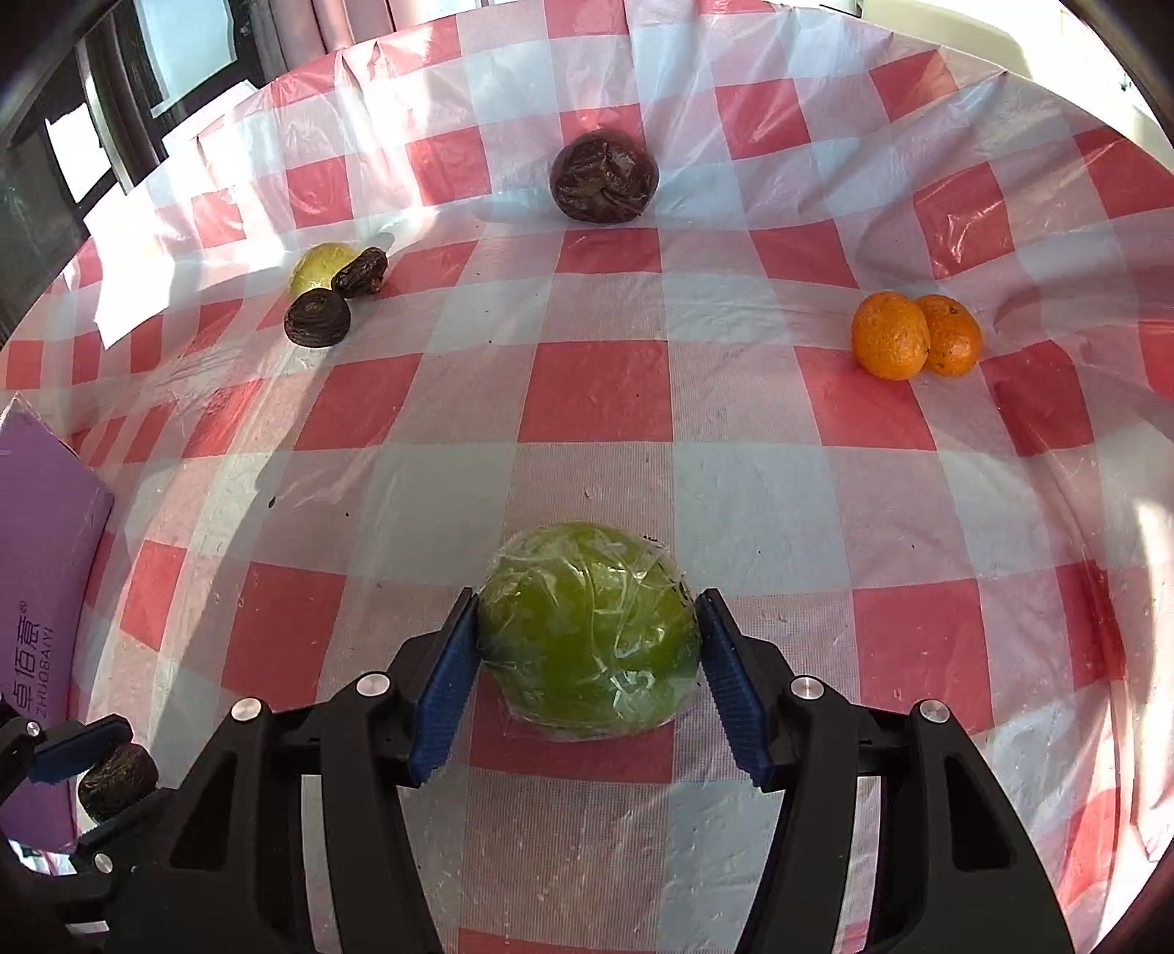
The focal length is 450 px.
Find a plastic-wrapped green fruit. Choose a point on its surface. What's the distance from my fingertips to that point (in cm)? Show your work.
Where the fingertips would meet: pixel (593, 612), depth ≈ 12.9 cm
Plastic-wrapped green fruit: pixel (588, 627), depth ≈ 9.1 cm
Ahead = object depth - fingertip depth = 9.1 - 12.9 = -3.8 cm
Right of the fingertips ≈ -0.1 cm
Down from the fingertips ≈ -0.7 cm
Straight-line distance = sqrt(ahead^2 + right^2 + down^2) = sqrt((-3.8)^2 + (-0.1)^2 + (-0.7)^2) = 3.9 cm
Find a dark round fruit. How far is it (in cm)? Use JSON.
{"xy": [605, 177], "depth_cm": 20.9}
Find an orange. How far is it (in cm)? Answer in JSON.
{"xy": [890, 332], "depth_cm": 14.3}
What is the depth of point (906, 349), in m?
0.142
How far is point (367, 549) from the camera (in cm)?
14.8
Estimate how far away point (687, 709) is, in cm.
11.2
